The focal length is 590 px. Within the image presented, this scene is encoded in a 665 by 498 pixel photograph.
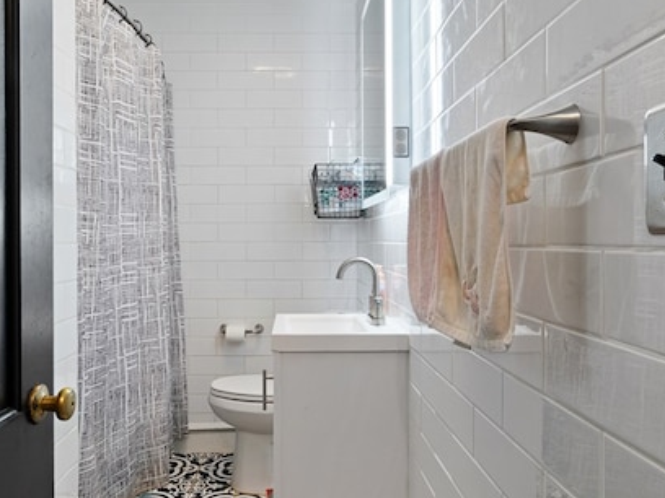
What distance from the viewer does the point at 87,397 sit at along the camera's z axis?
6.37 feet

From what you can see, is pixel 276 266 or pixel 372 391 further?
pixel 276 266

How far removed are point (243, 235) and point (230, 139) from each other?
1.73 ft

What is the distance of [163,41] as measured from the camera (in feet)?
10.2

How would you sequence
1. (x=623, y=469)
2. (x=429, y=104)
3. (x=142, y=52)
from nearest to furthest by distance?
(x=623, y=469) < (x=429, y=104) < (x=142, y=52)

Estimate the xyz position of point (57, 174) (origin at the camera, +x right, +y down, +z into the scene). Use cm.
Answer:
(-68, -18, 141)

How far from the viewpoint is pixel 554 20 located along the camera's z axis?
802 millimetres

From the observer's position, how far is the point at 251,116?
10.4ft

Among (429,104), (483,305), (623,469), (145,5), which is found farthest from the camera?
(145,5)

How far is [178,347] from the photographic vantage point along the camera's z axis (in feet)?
9.66

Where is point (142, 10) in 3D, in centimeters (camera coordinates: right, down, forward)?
(-103, -129, 309)

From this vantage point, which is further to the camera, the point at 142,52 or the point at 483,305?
the point at 142,52

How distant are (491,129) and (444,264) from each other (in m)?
0.27

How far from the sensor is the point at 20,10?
810 millimetres

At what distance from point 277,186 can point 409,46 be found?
152 cm

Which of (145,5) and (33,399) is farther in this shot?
(145,5)

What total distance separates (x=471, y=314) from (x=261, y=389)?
6.03ft

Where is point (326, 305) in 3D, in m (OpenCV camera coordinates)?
(-0.04, 0.30, 3.18)

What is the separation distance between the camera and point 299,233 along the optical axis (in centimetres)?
318

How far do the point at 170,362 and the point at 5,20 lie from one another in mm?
2272

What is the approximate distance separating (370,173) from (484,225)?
5.43 ft

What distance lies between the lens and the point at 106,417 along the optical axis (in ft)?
6.96

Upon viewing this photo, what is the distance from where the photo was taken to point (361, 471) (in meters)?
1.69
